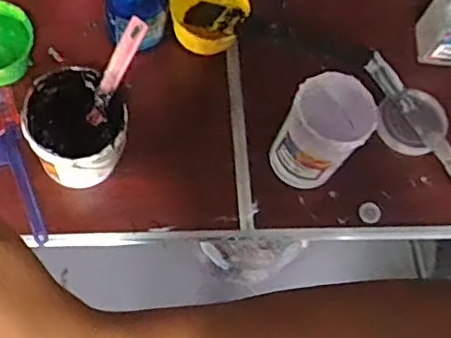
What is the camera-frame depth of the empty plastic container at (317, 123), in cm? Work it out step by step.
Edges: (274, 173), (363, 84)
Physical size across the view ≈ 16.5 cm
Size in pixels = √((363 − 274)² + (173 − 84)²) = 126 px
Focal length ≈ 630 px
Depth = focal length × physical size ÷ size in pixels = 630 × 16.5 ÷ 126 = 82.5 cm
